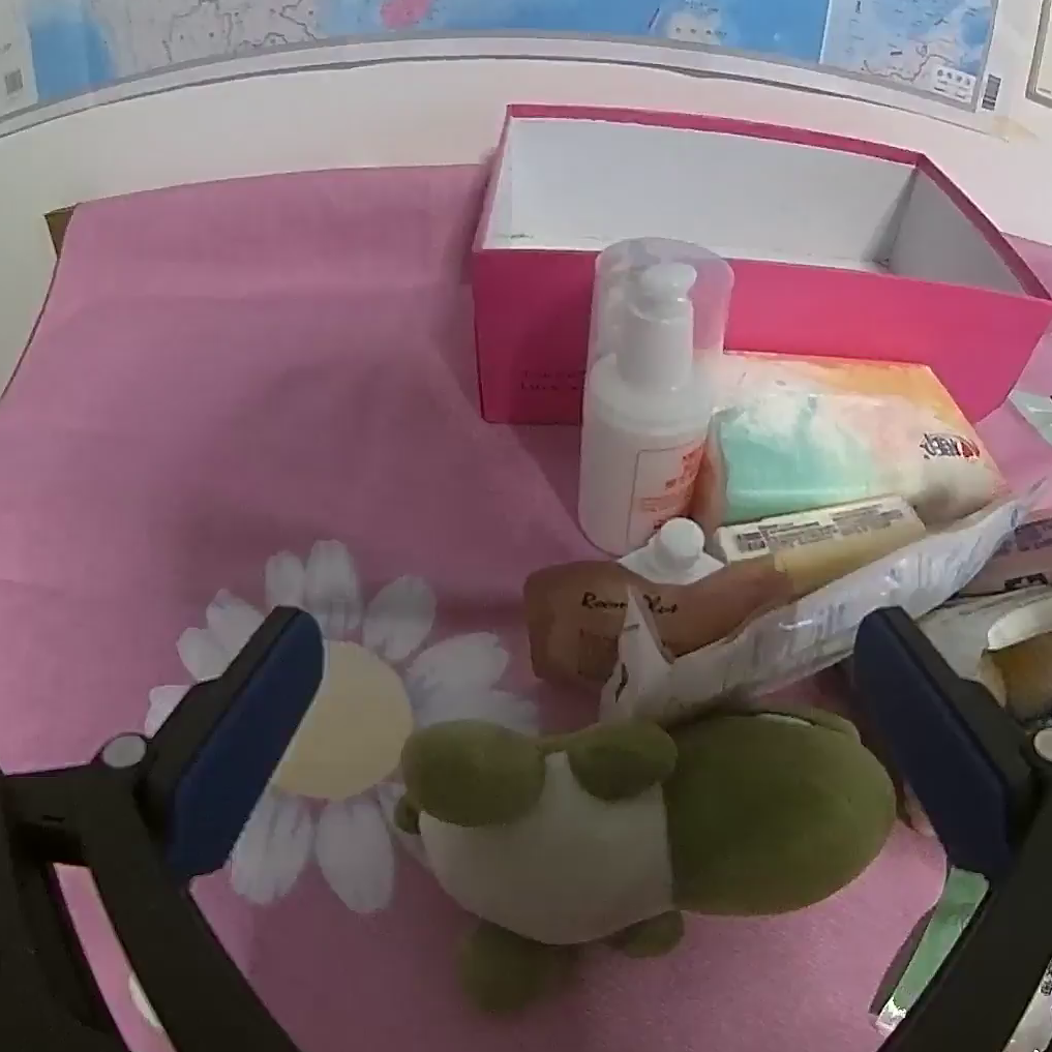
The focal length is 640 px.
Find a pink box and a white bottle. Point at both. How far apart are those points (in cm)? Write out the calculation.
Pink box: at (855, 249), depth ≈ 42.1 cm
White bottle: at (649, 389), depth ≈ 20.1 cm
Difference in the image plane ≈ 21.4 cm
Depth difference = 42.1 − 20.1 = 22.0 cm
Straight-line distance = √(difference in the image plane² + depth difference²) = √(21.4² + 22.0²) = 30.7 cm
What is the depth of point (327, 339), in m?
0.346
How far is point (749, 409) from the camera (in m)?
0.228
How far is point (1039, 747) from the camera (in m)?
0.061
